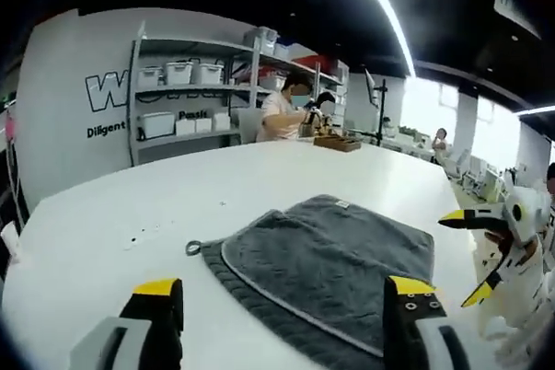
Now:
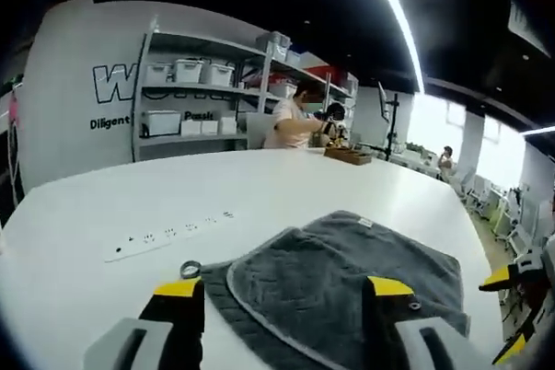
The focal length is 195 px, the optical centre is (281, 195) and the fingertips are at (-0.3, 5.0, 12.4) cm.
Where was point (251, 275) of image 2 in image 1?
[240, 248]
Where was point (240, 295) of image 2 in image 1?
[231, 262]
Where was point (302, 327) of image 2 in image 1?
[276, 283]
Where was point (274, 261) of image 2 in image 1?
[259, 237]
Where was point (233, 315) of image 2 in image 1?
[225, 276]
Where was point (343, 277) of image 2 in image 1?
[314, 247]
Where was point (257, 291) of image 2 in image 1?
[244, 259]
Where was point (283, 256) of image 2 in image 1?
[266, 232]
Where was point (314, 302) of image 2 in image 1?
[288, 266]
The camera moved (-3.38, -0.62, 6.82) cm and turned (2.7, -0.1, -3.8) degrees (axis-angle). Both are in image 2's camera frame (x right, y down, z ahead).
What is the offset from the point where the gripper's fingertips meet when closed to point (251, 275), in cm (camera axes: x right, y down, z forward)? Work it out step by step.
In image 1: (240, 248)
Lens distortion: too large to triangulate
Depth ≈ 21.9 cm
Right of the camera ≈ -3.7 cm
Down from the camera ≈ 9.7 cm
Offset = (right, down, depth) - fingertips = (-3.7, 9.7, 21.9) - (-0.3, 5.0, 12.4) = (-3.4, 4.7, 9.5) cm
Between the fingers? no
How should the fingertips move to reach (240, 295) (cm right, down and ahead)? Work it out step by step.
In image 1: (231, 262)
Lens distortion: too large to triangulate
Depth ≈ 18.9 cm
Right of the camera ≈ -4.5 cm
Down from the camera ≈ 11.0 cm
Offset = (right, down, depth) - fingertips = (-4.5, 11.0, 18.9) - (-0.3, 5.0, 12.4) = (-4.2, 6.0, 6.5) cm
Between the fingers? no
